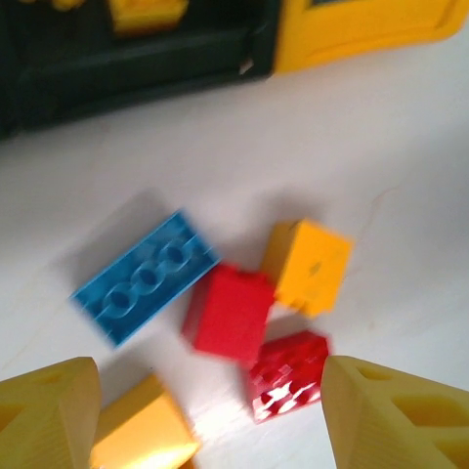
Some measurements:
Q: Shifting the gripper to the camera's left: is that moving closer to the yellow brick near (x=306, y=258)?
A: no
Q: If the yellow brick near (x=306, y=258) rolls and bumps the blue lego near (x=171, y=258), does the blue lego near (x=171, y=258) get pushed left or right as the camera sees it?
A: left
